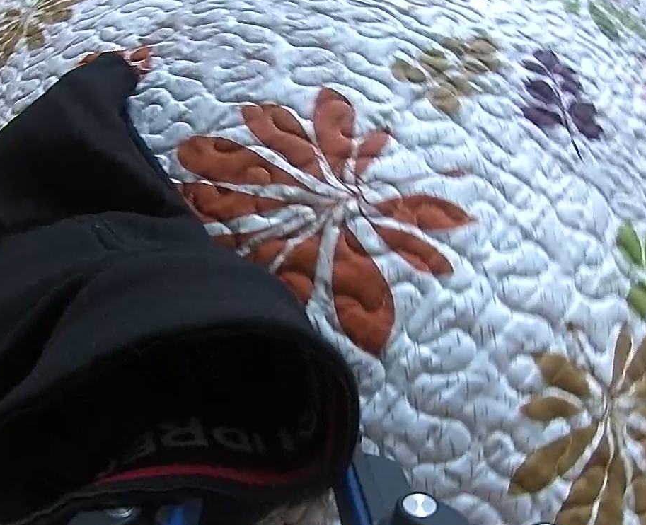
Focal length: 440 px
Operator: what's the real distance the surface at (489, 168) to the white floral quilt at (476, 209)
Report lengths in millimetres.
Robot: roughly 31 mm
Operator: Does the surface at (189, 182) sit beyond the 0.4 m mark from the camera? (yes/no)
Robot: no
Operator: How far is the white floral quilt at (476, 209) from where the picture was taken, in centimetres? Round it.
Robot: Approximately 22 cm.
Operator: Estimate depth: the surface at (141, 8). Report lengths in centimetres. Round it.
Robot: About 32 cm.
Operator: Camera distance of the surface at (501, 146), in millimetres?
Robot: Roughly 239 mm from the viewpoint.
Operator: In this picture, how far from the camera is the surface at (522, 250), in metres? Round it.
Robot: 0.21 m from the camera.
